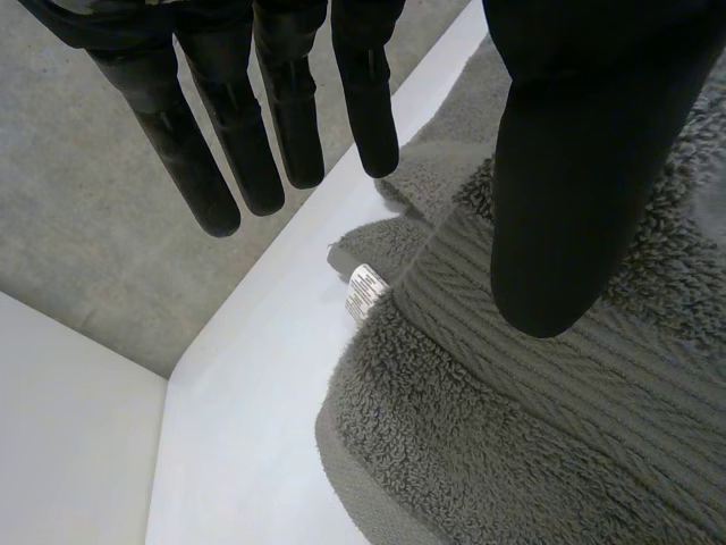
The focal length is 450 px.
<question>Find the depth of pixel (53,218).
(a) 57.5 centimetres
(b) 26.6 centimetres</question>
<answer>(a)</answer>
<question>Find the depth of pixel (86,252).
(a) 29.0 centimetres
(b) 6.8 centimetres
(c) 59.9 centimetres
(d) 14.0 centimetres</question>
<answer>(c)</answer>
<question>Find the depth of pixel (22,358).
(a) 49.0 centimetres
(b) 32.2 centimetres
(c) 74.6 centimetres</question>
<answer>(a)</answer>
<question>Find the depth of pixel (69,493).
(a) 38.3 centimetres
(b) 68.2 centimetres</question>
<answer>(a)</answer>
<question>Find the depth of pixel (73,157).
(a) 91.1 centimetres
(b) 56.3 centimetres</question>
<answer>(b)</answer>
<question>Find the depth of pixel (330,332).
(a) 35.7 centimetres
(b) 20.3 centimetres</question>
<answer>(a)</answer>
